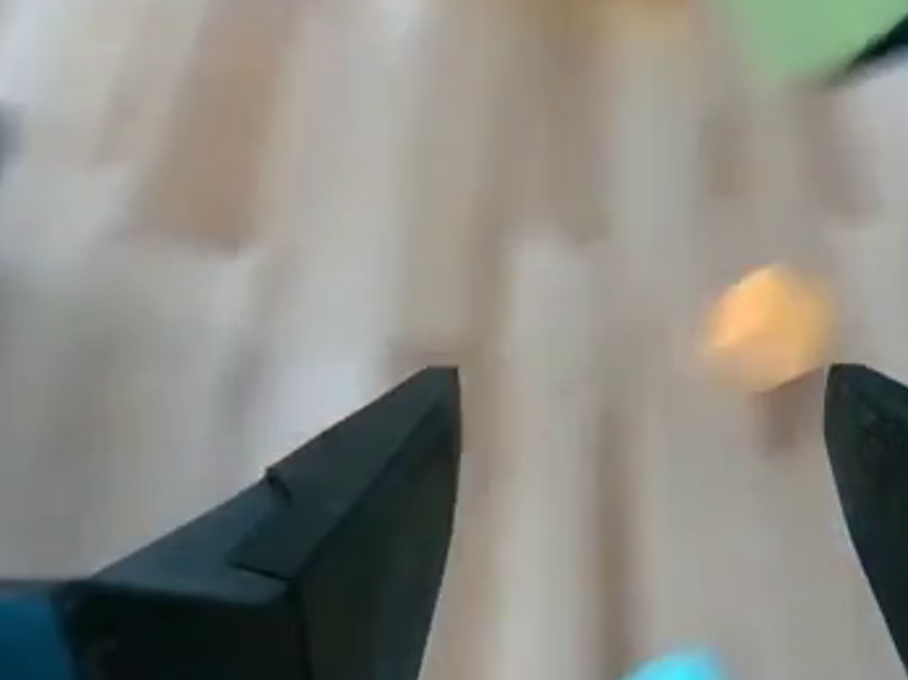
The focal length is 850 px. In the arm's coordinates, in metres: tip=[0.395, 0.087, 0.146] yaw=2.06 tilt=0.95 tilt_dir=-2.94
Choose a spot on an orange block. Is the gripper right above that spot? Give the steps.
Orange block: at (773, 317)
Going straight down, the gripper lands at: (404, 609)
Offset right in the picture: about 0.116 m
Offset up in the picture: about 0.101 m
Picture right, in the arm's axes = (cos(yaw), sin(yaw)) = (cos(2.06), sin(2.06)) = (-0.470, 0.883)
Picture up, in the arm's axes = (-sin(yaw), cos(yaw)) = (-0.883, -0.470)
Move = offset right * picture right + offset up * picture up = 0.116 * (-0.470, 0.883) + 0.101 * (-0.883, -0.470) = (-0.144, 0.055) m
New position = tip + move = (0.395, 0.087) + (-0.144, 0.055) = (0.251, 0.142) m
Length of the move = sqrt((-0.144)^2 + 0.055^2) = 0.154 m
Lined up (within 0.02 m)? 0.154 >= 0.02, so no
